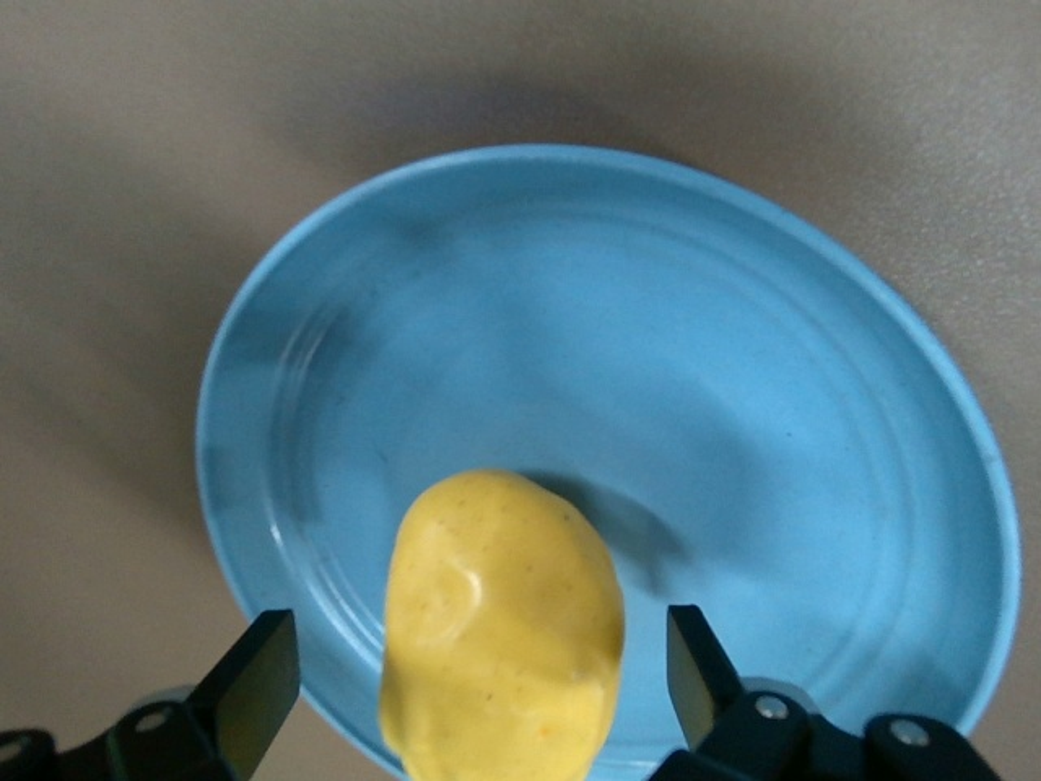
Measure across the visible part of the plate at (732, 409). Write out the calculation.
Actual span ≈ 19.3 cm
Edge pixels: (206, 514), (977, 406)
Apparent span = √((977 − 206)² + (514 − 406)²) = 779 px
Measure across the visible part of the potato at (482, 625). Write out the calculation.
Actual span ≈ 5.6 cm
Edge pixels: (384, 625), (623, 625)
Apparent span = 623 − 384 = 239 px
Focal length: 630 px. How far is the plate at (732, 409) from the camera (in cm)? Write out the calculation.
Depth = focal length × actual span ÷ apparent span = 630 × 19.3 ÷ 779 = 15.6 cm
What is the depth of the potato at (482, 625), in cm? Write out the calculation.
Depth = focal length × actual span ÷ apparent span = 630 × 5.6 ÷ 239 = 14.8 cm
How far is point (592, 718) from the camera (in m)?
0.139
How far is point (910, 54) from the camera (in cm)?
11.9
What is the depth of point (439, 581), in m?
0.141
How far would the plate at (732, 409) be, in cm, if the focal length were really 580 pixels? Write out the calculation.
Depth = focal length × actual span ÷ apparent span = 580 × 19.3 ÷ 779 = 14.4 cm
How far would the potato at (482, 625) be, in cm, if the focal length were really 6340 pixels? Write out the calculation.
Depth = focal length × actual span ÷ apparent span = 6340 × 5.6 ÷ 239 = 148.6 cm
